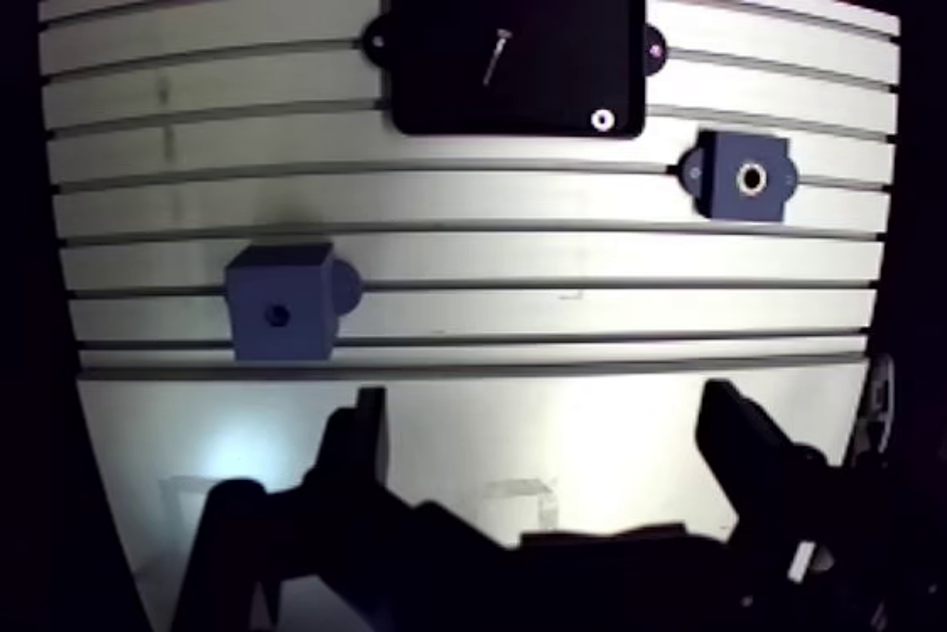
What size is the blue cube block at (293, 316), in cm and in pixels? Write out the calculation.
Real size ≈ 8.9 cm
Endpoints: (291, 246), (295, 359)
Size in the image = sqrt((295 - 291)^2 + (359 - 246)^2) = 113 px
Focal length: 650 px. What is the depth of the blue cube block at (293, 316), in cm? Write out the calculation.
Depth = focal length * real size / size in the image = 650 * 8.9 / 113 = 51.2 cm
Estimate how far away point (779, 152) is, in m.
0.48
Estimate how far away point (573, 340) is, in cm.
56.4
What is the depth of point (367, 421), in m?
0.14
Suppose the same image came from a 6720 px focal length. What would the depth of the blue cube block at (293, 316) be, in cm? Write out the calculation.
Depth = focal length * real size / size in the image = 6720 * 8.9 / 113 = 529.3 cm
